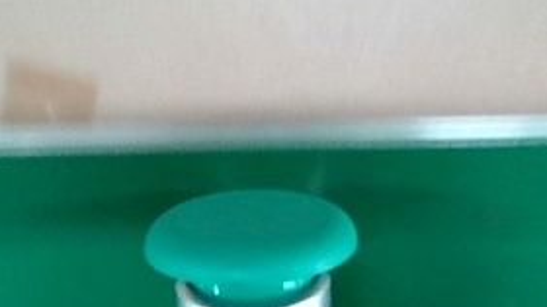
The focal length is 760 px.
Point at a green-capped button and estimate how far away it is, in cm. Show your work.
Position in the image: (247, 249)
Edge pixels: (145, 249), (354, 249)
Size in the image = 354 - 145 = 209 px
Actual size ≈ 3.8 cm
Distance = focal length · actual size / size in the image = 760 · 3.8 / 209 = 13.8 cm
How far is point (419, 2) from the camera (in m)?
0.231
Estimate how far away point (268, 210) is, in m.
0.152
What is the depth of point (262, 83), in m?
0.237
